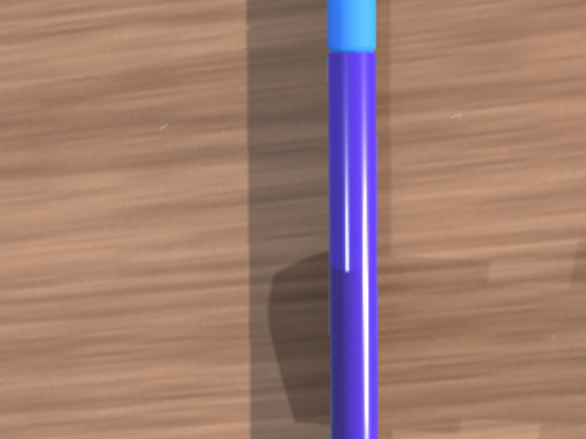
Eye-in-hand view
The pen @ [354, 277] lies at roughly 17 centimeters from the camera.
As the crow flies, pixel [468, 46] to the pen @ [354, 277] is 5 centimeters.
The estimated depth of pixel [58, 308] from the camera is 19 centimeters.
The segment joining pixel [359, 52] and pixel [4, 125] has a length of 7 centimeters.
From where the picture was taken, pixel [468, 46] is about 17 centimeters away.
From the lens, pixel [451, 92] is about 17 centimeters away.
